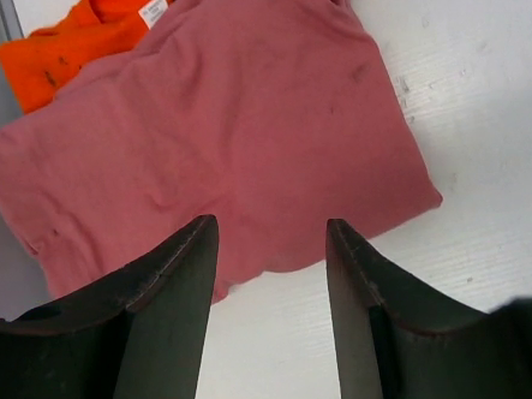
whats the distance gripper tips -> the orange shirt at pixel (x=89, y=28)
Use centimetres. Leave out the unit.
28.3
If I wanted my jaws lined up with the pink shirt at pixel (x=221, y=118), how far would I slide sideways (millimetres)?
left 41
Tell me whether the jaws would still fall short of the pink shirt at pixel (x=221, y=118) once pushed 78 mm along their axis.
Yes.
